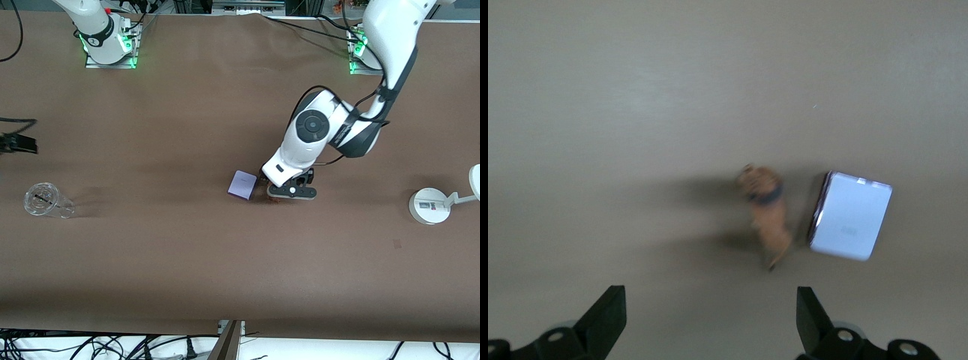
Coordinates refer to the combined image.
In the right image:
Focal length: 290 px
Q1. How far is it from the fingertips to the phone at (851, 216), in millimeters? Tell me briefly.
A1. The separation between the fingertips and the phone at (851, 216) measures 206 mm.

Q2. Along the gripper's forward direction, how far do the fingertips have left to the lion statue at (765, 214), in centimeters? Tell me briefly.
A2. The axial distance from the jaws to the lion statue at (765, 214) is 11.7 cm.

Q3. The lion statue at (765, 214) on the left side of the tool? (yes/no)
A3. no

